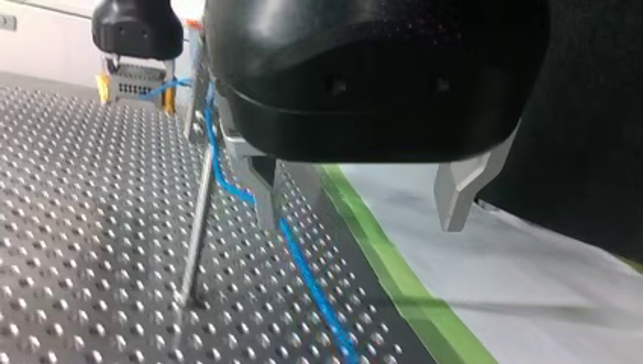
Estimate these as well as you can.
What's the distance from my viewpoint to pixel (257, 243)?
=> 14.9 inches
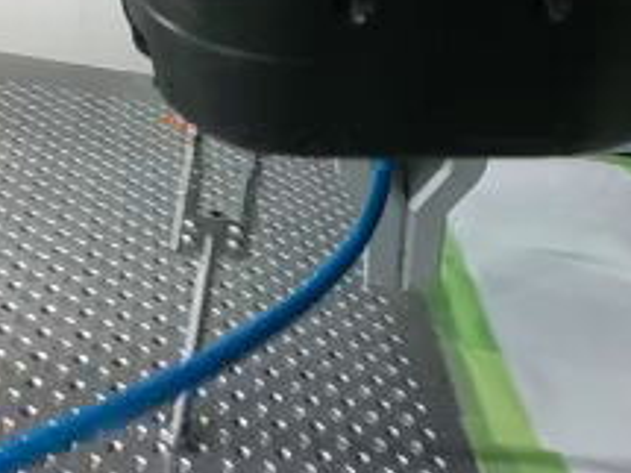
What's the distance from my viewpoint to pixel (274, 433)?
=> 17.5 inches
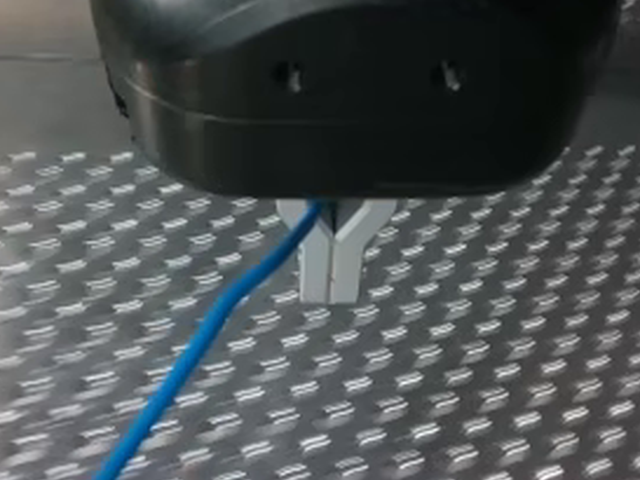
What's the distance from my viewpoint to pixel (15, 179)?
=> 11.2 inches
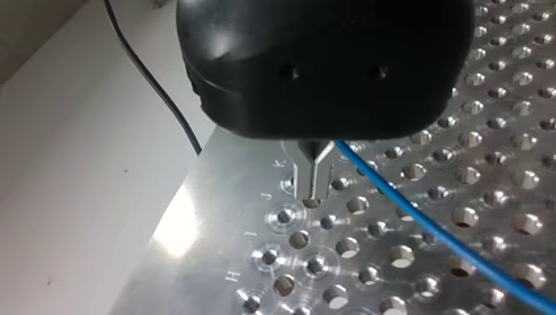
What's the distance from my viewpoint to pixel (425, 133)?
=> 7.2 inches
